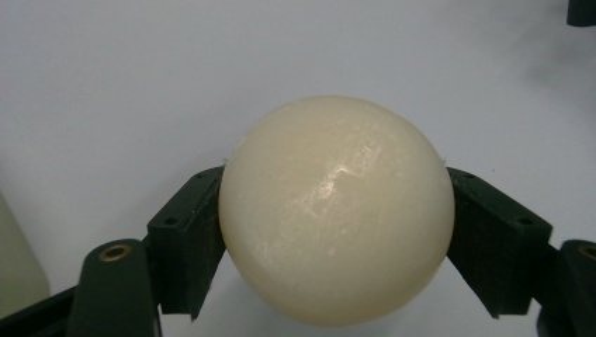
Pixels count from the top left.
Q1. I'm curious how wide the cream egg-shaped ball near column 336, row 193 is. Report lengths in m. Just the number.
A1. 0.059

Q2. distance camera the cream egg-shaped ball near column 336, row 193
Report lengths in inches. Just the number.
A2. 2.8

